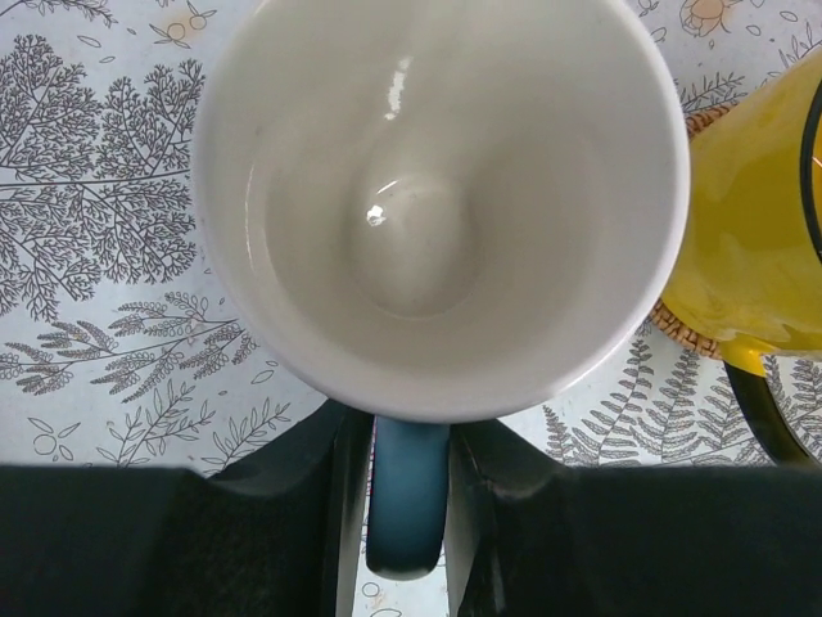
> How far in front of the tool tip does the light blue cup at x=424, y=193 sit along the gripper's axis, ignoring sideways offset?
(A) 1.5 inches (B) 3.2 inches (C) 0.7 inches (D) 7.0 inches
(A)
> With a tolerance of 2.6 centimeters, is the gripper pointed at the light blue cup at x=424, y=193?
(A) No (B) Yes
(A)
